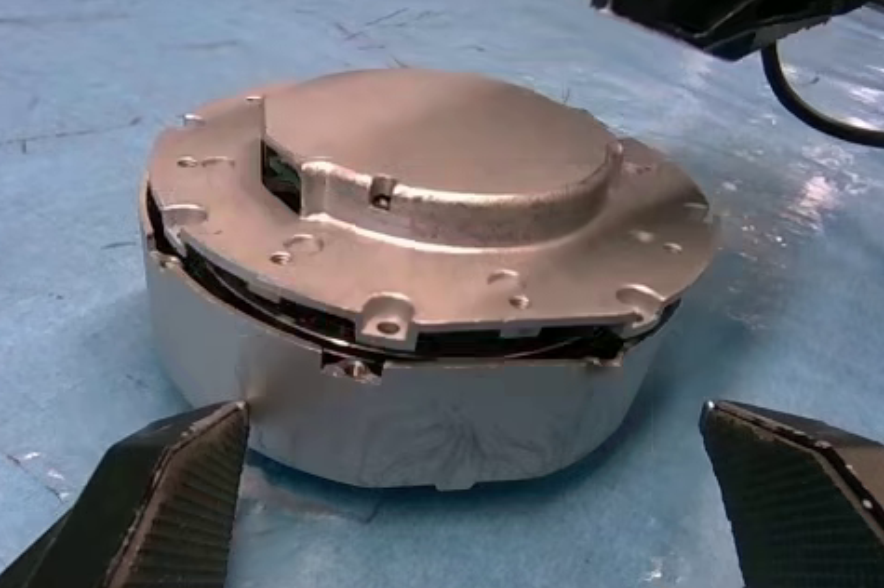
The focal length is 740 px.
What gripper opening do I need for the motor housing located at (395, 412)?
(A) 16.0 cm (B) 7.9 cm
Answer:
B
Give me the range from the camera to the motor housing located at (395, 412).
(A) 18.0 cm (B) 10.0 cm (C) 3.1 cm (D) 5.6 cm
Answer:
B
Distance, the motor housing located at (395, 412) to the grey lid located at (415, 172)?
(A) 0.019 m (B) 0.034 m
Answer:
B
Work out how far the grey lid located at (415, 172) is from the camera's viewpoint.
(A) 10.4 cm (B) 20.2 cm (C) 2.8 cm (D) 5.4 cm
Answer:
A
